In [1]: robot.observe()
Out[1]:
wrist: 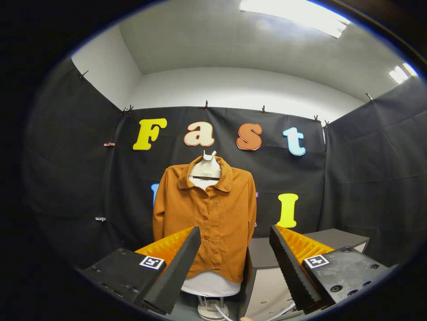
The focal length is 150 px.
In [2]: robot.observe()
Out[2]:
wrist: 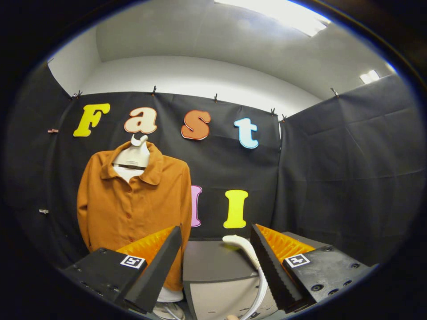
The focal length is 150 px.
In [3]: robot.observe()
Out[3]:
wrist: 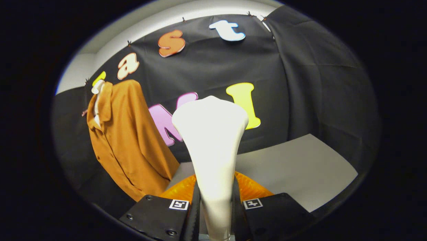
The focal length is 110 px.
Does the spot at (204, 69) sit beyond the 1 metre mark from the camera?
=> no
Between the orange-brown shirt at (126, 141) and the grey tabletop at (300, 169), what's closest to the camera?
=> the grey tabletop
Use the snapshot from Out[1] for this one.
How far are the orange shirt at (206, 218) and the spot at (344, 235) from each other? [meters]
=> 0.67 metres
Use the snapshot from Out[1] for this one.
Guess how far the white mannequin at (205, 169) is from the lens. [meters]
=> 0.64 metres
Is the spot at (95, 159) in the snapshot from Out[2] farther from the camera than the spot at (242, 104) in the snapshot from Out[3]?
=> no
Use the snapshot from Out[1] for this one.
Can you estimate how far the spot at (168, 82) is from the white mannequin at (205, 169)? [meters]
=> 1.99 metres
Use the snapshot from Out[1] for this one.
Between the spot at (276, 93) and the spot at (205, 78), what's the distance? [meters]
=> 1.05 metres
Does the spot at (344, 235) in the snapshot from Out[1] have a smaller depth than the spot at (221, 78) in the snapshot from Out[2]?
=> yes
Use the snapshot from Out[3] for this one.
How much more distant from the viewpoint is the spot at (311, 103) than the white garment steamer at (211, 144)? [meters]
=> 0.36 metres
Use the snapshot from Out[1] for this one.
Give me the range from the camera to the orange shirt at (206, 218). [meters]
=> 0.53 metres
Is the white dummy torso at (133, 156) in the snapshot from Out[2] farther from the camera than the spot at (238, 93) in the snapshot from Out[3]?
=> no
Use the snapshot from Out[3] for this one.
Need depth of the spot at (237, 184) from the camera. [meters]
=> 0.10 metres
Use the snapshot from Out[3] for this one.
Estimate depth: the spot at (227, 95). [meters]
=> 0.64 metres
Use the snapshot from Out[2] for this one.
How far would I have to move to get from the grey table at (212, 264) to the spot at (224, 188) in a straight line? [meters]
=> 0.62 metres
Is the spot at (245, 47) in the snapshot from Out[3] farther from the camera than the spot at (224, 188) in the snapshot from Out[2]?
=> no
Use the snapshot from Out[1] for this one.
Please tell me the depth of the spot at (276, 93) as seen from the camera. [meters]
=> 1.68 metres
